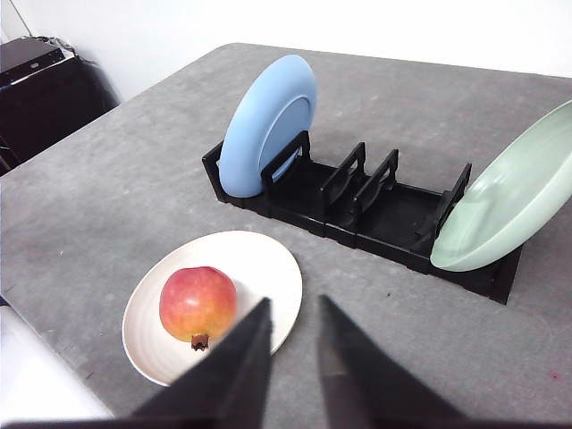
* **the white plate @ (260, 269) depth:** 48 centimetres
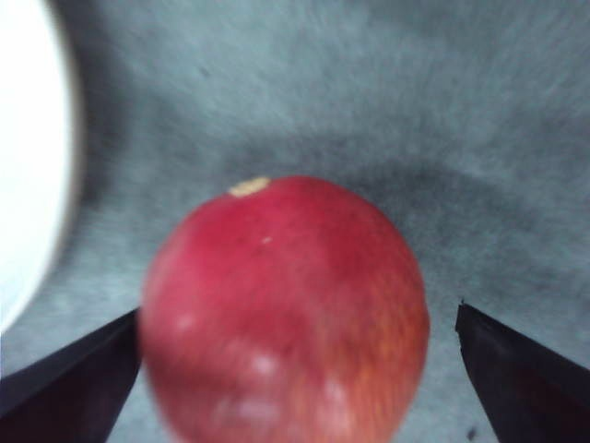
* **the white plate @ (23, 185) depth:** 16 centimetres
